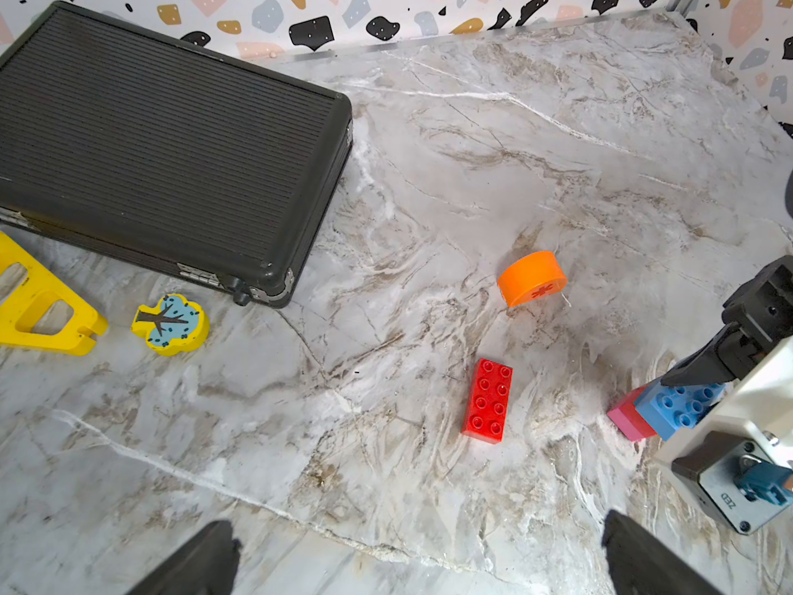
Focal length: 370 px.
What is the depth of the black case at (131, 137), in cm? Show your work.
Actual span ≈ 20.7 cm
Endpoints: (94, 250), (166, 36)
Span in the image = √((166 - 94)² + (250 - 36)²) = 226 px
Depth = focal length · actual span / span in the image = 370 · 20.7 / 226 = 33.9 cm
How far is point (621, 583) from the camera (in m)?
0.087
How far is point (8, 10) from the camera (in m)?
0.375
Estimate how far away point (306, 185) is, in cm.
32.8
